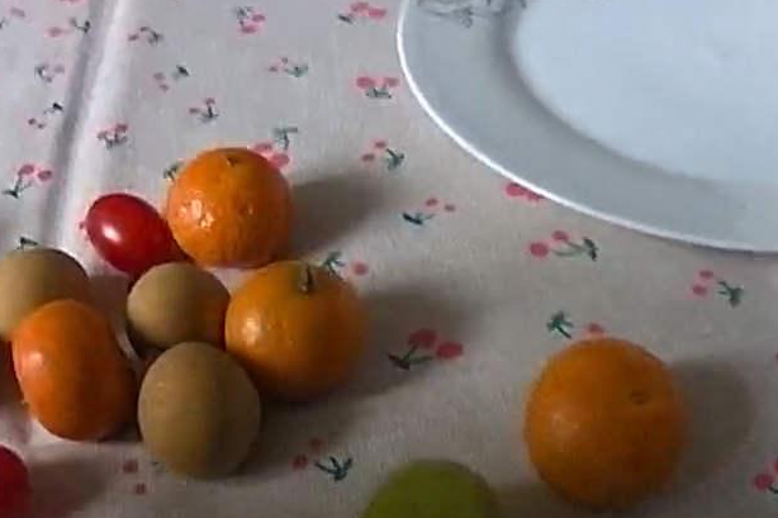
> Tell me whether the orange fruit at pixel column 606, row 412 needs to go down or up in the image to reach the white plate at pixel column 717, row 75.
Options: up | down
up
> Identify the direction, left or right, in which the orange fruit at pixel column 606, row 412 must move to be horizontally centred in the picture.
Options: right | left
left
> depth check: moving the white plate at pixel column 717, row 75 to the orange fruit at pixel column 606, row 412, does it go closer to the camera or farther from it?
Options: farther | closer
closer
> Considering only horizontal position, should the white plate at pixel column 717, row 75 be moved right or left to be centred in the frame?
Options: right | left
left
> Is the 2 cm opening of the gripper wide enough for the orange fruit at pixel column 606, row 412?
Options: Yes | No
No
